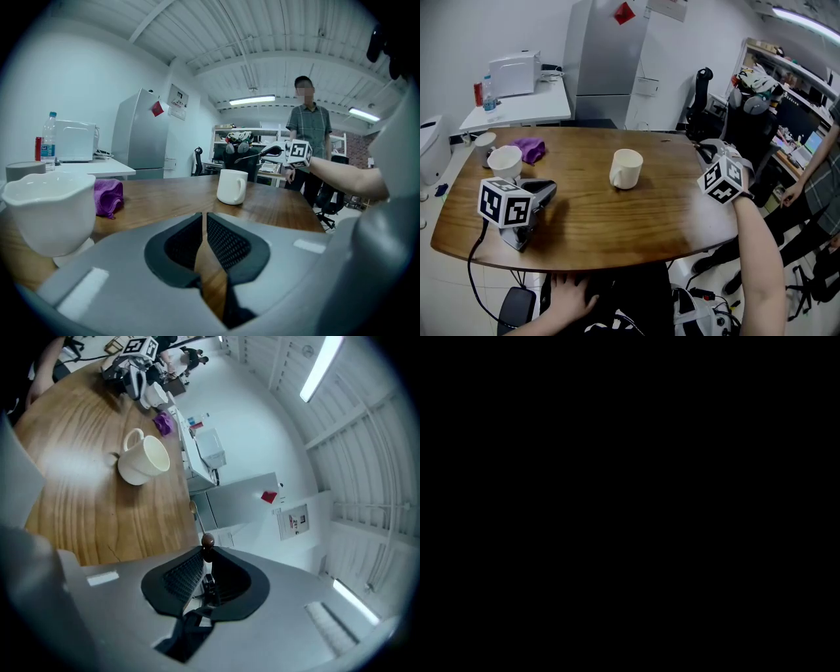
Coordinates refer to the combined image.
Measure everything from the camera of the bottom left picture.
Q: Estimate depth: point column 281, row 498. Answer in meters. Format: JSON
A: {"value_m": 1.37}
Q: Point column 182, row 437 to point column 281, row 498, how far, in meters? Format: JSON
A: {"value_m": 1.58}
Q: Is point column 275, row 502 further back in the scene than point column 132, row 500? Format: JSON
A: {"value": true}
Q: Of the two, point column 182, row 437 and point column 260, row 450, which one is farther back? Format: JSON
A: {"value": "point column 260, row 450"}
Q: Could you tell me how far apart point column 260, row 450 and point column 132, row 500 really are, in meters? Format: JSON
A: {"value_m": 1.84}
